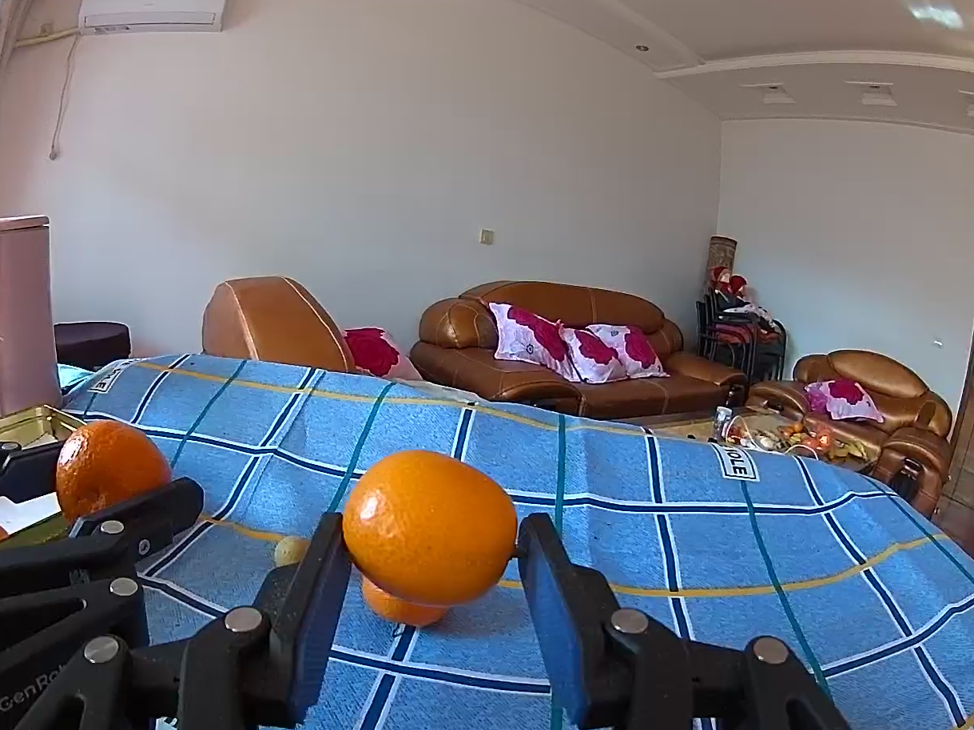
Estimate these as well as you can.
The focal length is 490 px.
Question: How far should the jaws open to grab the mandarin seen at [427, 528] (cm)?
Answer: approx. 3.8 cm

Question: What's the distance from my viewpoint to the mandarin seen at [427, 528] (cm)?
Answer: approx. 9.9 cm

